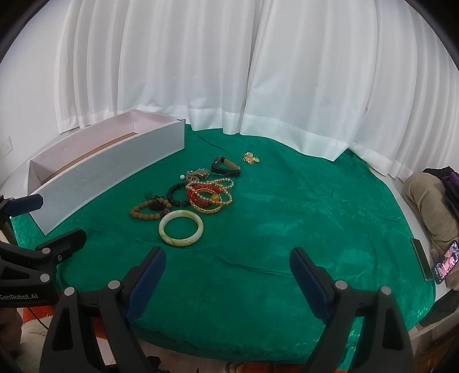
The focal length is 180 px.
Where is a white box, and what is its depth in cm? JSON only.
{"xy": [91, 170], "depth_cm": 30.5}
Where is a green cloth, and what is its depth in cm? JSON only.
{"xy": [227, 298], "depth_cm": 22.5}
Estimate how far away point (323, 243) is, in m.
0.316
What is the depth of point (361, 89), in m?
0.446
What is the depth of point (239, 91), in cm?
59.8
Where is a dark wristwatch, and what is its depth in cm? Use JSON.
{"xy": [215, 169], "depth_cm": 45.8}
